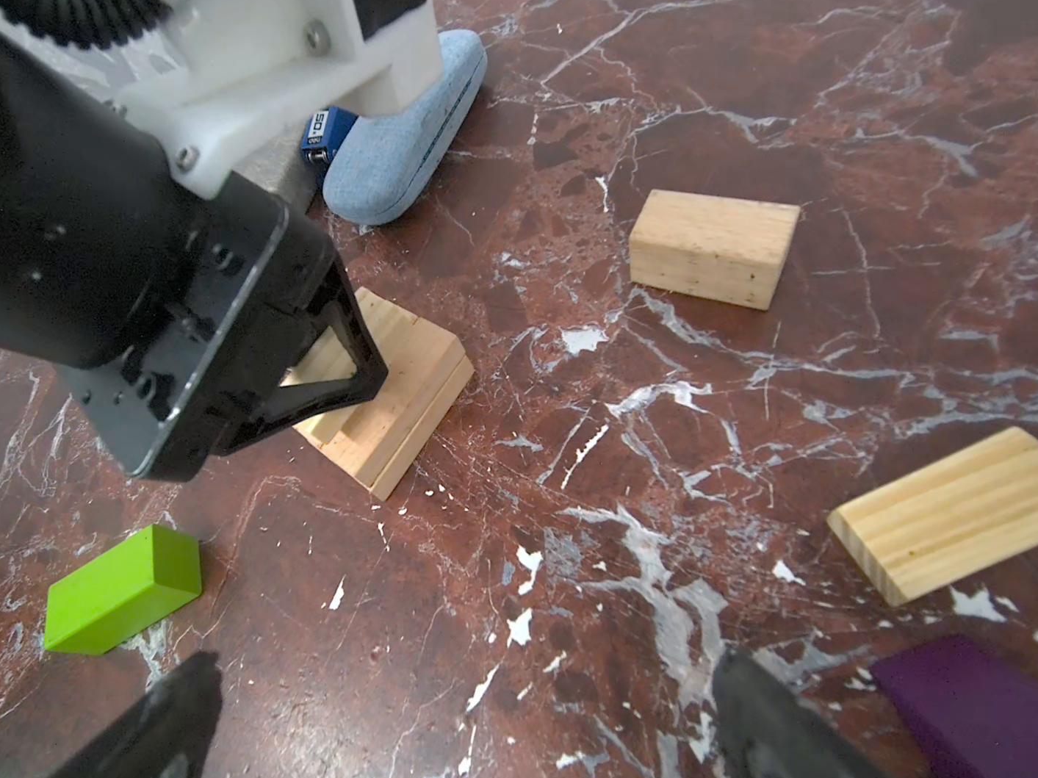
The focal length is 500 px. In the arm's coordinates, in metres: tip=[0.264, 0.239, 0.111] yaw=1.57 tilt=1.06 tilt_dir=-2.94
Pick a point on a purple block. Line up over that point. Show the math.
Purple block: pixel (1025, 767)
Where the gripper would land: (552, 697)
Gap right in the picture ≈ 0.115 m
Gap up in the picture ≈ -0.016 m
Picture right, in the arm's axes = (cos(yaw), sin(yaw)) = (cos(1.57), sin(1.57)) = (0.001, 1.000)
Picture up, in the arm's axes = (-sin(yaw), cos(yaw)) = (-1.000, 0.001)
Move = gap right × picture right + gap up × picture up = 0.115 × (0.001, 1.000) + (-0.016) × (-1.000, 0.001) = (0.016, 0.115) m
Goal = tip + move = (0.264, 0.239) + (0.016, 0.115) = (0.280, 0.354) m
Distance to move = √(0.016² + 0.115²) = 0.116 m
Lined up already (within 0.02 m)? 0.116 ≥ 0.02, so no
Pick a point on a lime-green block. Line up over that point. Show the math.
Lime-green block: pixel (139, 580)
Where the gripper would land: (552, 697)
Gap right in the picture ≈ -0.177 m
Gap up in the picture ≈ 0.045 m
Picture right, in the arm's axes = (cos(yaw), sin(yaw)) = (cos(1.57), sin(1.57)) = (0.001, 1.000)
Picture up, in the arm's axes = (-sin(yaw), cos(yaw)) = (-1.000, 0.001)
Move = gap right × picture right + gap up × picture up = -0.177 × (0.001, 1.000) + 0.045 × (-1.000, 0.001) = (-0.045, -0.177) m
Goal = tip + move = (0.264, 0.239) + (-0.045, -0.177) = (0.219, 0.062) m
Distance to move = √((-0.045)² + (-0.177)²) = 0.183 m
Lined up already (within 0.02 m)? 0.183 ≥ 0.02, so no
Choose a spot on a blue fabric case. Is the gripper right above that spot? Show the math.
Blue fabric case: pixel (394, 148)
Where the gripper would land: (552, 697)
Gap right in the picture ≈ -0.061 m
Gap up in the picture ≈ 0.270 m
Picture right, in the arm's axes = (cos(yaw), sin(yaw)) = (cos(1.57), sin(1.57)) = (0.001, 1.000)
Picture up, in the arm's axes = (-sin(yaw), cos(yaw)) = (-1.000, 0.001)
Move = gap right × picture right + gap up × picture up = -0.061 × (0.001, 1.000) + 0.270 × (-1.000, 0.001) = (-0.270, -0.061) m
Goal = tip + move = (0.264, 0.239) + (-0.270, -0.061) = (-0.006, 0.178) m
Distance to move = √((-0.270)² + (-0.061)²) = 0.277 m
Lined up (within 0.02 m)? 0.277 ≥ 0.02, so no
